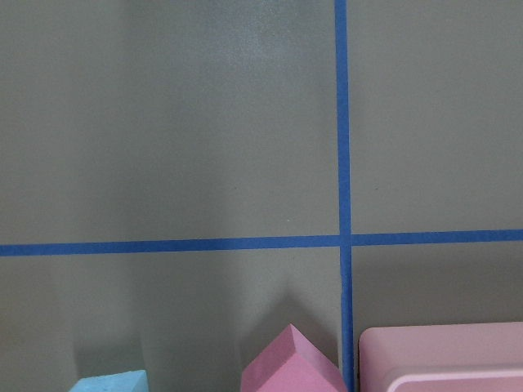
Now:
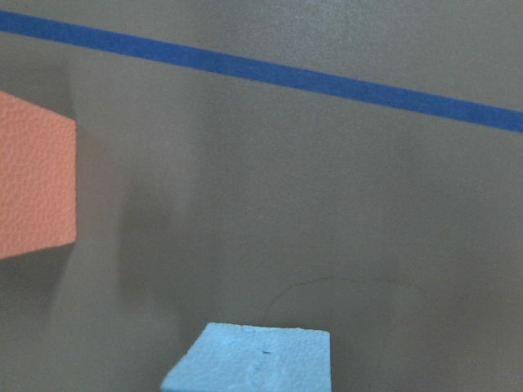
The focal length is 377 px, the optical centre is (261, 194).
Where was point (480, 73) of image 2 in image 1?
[175, 222]
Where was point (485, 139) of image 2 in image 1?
[186, 258]
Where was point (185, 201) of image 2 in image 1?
[31, 328]
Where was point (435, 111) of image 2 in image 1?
[155, 249]
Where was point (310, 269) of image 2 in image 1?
[108, 350]
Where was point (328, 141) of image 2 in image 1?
[101, 279]
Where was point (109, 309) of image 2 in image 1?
out of view
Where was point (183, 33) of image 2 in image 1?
[8, 238]
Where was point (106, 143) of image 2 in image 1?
out of view
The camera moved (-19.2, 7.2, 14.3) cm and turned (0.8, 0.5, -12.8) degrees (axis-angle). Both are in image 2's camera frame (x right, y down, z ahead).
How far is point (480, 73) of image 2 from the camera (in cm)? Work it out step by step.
Match in image 1: (175, 222)
Lens distortion: small
Corrected for the turn = (175, 222) rotated by (-0.8, -0.5, 12.8) degrees = (167, 207)
Parallax in x = 167 - 480 = -313 px
Pixels from centre = 167 - 261 = -94 px
Depth = (focal length * move right - pixels from centre * move ahead) / parallax = (377 * (-19.2) - (-94) * 14.3) / (-313) = (-7238.4 - (-1344.2)) / (-313) = -5894.2 / (-313) = 18.8 cm
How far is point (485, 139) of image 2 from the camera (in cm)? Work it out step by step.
Match in image 1: (186, 258)
Lens distortion: small
Corrected for the turn = (186, 258) rotated by (-0.8, -0.5, 12.8) degrees = (169, 245)
Parallax in x = 169 - 485 = -316 px
Pixels from centre = 169 - 261 = -92 px
Depth = (focal length * move right - pixels from centre * move ahead) / parallax = (377 * (-19.2) - (-92) * 14.3) / (-316) = (-7238.4 - (-1315.6)) / (-316) = -5922.8 / (-316) = 18.7 cm
